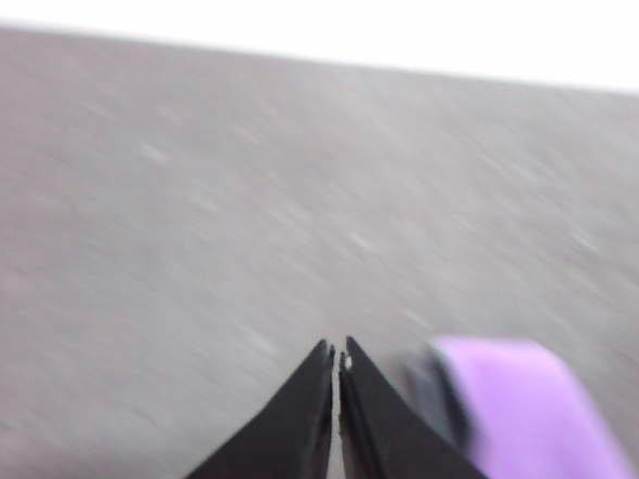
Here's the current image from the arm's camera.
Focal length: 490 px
Depth to the cloth located at (526, 416), please. I need it in centimetres. A rough figure will do. Write numbers in words.
Answer: Thirty-three centimetres.
Check: the point at (209, 400) nearer than 50 centimetres to camera?
Answer: Yes.
camera to the point at (511, 137) distance pls
I need it in centimetres. A rough figure will do. Write numbers in words.
Answer: Sixty-seven centimetres.
Compare the depth of the point at (10, 285) and the point at (598, 61); which is closer to the camera?
Answer: The point at (10, 285).
Quick check: how far is the point at (511, 137) from the cloth located at (526, 416), in centimetres? A rough figure will do. Write numbers in words.
Answer: Forty-five centimetres.
Guess how far the point at (55, 203) is from the lens. I need it in centimetres. A rough figure will do. Write numbers in words.
Answer: Forty centimetres.
The point at (559, 321) to the point at (209, 400), how far, in centimetres? A rough figure will do. Write numbers in words.
Answer: Thirty centimetres.
If I'm looking through this camera, how far away is the point at (429, 114), in centimetres? A rough figure will do. Write numbers in words.
Answer: Sixty-seven centimetres.
